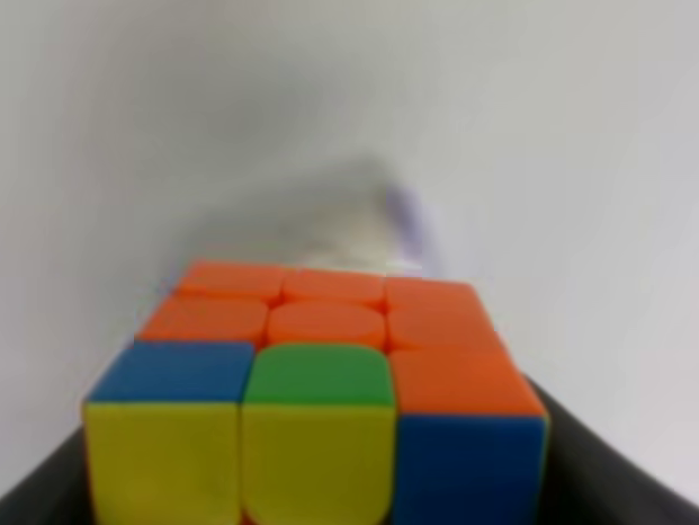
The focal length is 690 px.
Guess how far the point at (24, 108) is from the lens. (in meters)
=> roughly 0.412 meters
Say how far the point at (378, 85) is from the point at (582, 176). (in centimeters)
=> roughly 11.5 centimeters
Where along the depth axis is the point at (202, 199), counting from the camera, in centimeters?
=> roughly 39.1 centimeters
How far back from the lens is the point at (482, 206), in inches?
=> roughly 14.0 inches
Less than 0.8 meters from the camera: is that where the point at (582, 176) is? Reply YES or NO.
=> YES
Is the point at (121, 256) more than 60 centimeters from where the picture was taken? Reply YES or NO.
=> NO
